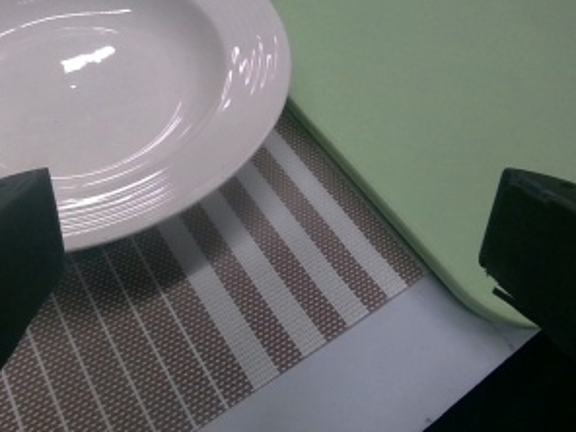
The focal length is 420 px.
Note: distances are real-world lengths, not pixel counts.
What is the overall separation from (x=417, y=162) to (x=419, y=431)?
125mm

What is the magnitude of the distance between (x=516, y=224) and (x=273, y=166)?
5.41 inches

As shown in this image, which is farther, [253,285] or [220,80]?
[220,80]

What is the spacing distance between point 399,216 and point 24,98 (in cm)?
19.1

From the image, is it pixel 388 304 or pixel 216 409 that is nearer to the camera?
pixel 216 409

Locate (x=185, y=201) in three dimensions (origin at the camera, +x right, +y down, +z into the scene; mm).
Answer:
(-38, -5, 152)

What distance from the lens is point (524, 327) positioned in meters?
0.175

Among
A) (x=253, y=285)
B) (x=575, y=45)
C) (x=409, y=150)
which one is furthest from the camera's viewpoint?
(x=575, y=45)

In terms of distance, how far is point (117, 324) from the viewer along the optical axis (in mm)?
158

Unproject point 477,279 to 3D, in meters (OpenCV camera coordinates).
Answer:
(0.082, 0.028, 0.193)

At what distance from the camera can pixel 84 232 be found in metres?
0.139

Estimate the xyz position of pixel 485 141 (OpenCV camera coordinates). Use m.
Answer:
(0.104, -0.040, 0.237)

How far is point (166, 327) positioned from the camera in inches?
6.32

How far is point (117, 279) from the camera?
0.167m

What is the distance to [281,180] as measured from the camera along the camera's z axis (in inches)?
8.06

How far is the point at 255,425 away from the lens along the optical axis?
149mm

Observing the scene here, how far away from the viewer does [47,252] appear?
75mm

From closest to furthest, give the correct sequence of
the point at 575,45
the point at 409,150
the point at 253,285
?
the point at 253,285 < the point at 409,150 < the point at 575,45

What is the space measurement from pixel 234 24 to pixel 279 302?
142 mm

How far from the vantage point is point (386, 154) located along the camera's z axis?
8.73 inches

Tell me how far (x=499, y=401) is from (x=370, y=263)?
0.233 ft

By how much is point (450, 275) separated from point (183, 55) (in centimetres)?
16.9
